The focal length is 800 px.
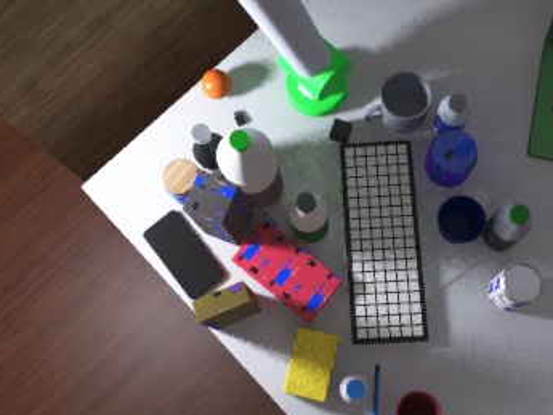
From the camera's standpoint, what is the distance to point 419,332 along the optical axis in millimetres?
1366

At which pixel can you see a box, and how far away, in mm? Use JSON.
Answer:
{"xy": [287, 271], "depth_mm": 1387}

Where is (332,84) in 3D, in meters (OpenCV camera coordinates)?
(0.097, -0.213, 1.367)

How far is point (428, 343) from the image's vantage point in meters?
1.380

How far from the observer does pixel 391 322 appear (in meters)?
1.373

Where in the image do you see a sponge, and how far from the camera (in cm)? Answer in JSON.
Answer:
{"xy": [311, 364], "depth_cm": 135.6}

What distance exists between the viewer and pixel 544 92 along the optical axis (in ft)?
4.740

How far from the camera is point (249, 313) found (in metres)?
1.371

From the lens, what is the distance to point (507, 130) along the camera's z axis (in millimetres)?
1447

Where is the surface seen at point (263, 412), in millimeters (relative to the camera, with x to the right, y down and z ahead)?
(-34, 549, 2183)

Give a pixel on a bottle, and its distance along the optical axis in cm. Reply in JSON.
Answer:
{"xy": [507, 226], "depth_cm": 125.9}

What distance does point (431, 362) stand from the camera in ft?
4.503

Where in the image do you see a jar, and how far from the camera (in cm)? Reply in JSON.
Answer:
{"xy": [451, 157], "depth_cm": 134.3}

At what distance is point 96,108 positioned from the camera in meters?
1.597
